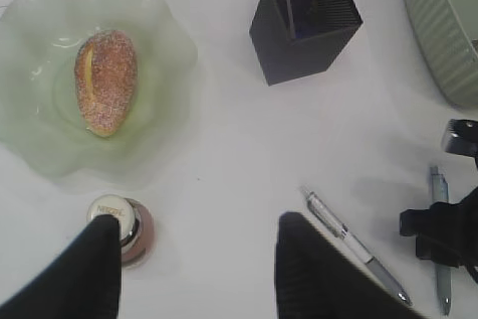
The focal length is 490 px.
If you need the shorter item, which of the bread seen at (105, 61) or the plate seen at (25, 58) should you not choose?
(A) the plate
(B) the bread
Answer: A
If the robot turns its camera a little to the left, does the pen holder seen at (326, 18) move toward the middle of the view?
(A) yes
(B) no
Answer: B
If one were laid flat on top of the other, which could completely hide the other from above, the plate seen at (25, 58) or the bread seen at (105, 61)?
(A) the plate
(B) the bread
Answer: A
